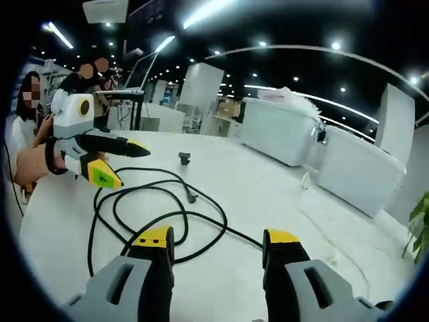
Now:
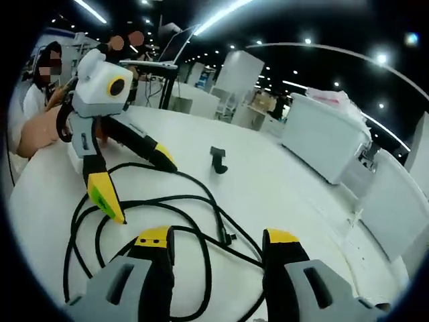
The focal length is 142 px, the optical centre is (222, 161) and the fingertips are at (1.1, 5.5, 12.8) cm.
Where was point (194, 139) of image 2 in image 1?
[165, 149]
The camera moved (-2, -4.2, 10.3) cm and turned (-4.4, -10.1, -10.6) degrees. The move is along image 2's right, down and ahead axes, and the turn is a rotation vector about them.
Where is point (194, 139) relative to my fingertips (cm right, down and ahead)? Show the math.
Same point in image 1: (165, 149)
Lens distortion: small
Corrected for the turn = (165, 149) rotated by (4.4, 10.1, 10.6) degrees = (196, 131)
Shift in y = 131 - 139 = -8 px, too small to triangulate
Estimated depth ≈ 34.8 cm
Right of the camera ≈ -7.0 cm
Down from the camera ≈ -5.5 cm
From the fingertips = (right, down, depth) - fingertips = (-7.0, -5.5, 34.8) - (1.1, 5.5, 12.8) = (-8.1, -11.0, 22.0) cm
Between the fingers? no
